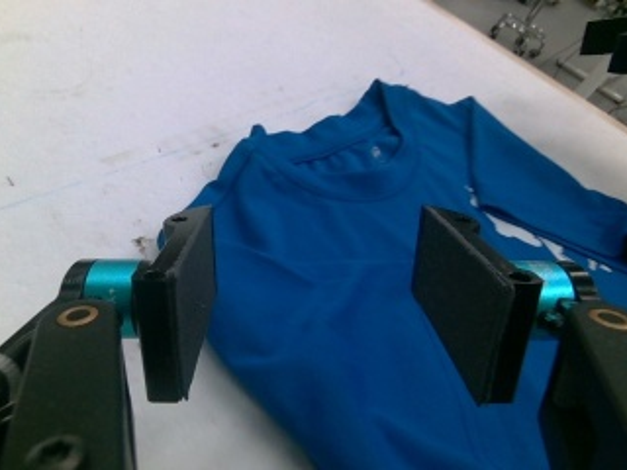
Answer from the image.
fabric pixel ... (x=324, y=324)
the surface at (x=420, y=320) distance from viewpoint (mm) ... 189
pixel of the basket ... not in the image
